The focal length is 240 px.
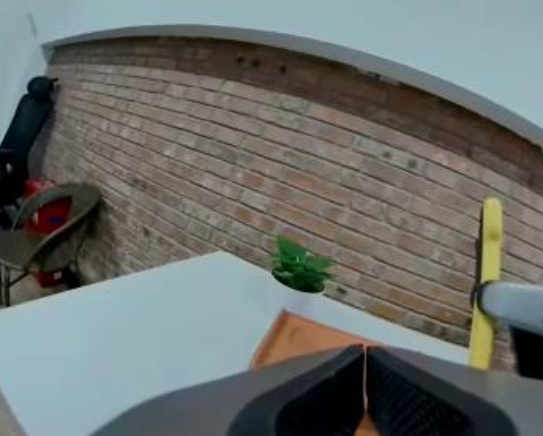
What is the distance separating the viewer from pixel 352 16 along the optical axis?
57.4 centimetres

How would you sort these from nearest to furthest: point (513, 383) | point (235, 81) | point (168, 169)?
1. point (513, 383)
2. point (235, 81)
3. point (168, 169)

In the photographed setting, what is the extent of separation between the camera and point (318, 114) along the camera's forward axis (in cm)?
75.7

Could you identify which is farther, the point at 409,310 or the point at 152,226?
the point at 152,226

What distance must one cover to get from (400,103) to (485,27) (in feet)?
1.225

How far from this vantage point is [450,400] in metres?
0.044

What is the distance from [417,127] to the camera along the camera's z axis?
24.59 inches

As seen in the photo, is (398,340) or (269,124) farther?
(269,124)

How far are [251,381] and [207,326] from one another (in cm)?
36.7

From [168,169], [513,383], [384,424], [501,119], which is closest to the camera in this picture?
[513,383]

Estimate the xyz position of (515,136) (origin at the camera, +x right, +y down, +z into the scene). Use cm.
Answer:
(75.4, -29.1, 48.1)

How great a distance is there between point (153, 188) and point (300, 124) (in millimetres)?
674

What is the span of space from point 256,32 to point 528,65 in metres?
0.867

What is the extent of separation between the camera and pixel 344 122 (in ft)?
2.366

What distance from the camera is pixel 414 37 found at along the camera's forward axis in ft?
1.651

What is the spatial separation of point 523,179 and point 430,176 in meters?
0.338

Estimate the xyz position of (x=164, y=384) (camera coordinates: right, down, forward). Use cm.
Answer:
(-14.6, 19.7, 27.1)

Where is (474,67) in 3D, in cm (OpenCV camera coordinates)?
(51.5, -44.5, 43.6)

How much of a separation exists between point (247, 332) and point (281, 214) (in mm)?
460

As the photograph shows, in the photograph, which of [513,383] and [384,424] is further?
[384,424]

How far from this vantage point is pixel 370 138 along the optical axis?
0.689 m

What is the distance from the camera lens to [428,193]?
61.8 centimetres

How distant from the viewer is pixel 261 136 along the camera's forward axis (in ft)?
2.758
